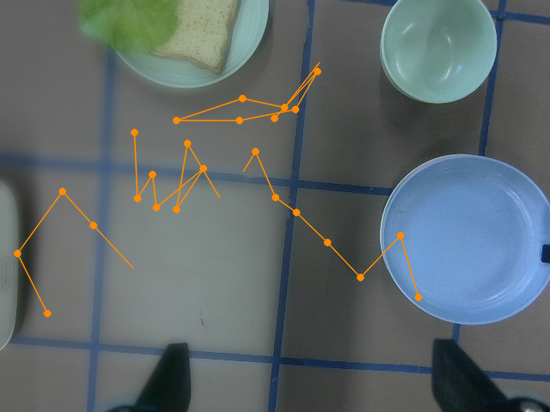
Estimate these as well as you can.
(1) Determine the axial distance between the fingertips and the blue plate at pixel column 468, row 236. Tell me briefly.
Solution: 14.4 inches.
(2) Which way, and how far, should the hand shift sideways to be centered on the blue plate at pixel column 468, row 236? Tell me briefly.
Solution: Best guess: 9.3 inches to the right.
